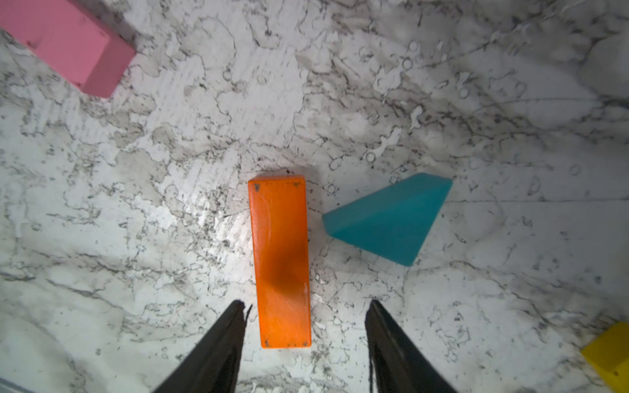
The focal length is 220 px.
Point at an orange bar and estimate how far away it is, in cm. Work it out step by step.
Position in the image: (278, 193)
Edges: (276, 176), (285, 347)
Span in the image = √((285 - 276)² + (347 - 176)²) = 171 px
True span ≈ 8.8 cm
Depth = focal length · true span / span in the image = 220 · 8.8 / 171 = 11.3 cm
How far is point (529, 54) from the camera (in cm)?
11.2
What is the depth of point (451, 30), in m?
0.111
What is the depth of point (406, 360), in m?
0.065
